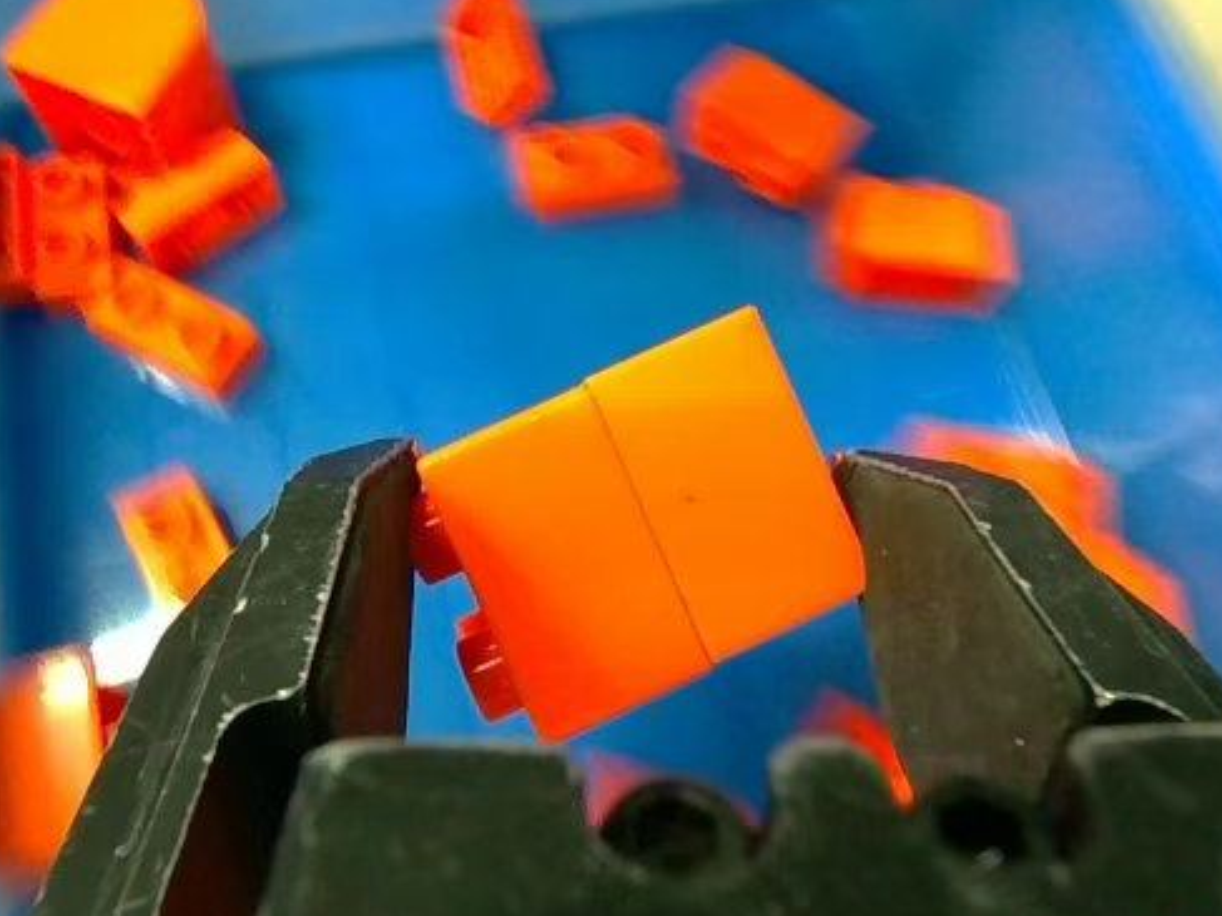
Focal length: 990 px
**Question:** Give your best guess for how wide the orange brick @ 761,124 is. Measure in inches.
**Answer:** approx. 1.0 in

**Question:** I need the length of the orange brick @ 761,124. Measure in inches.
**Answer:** approx. 1.5 in

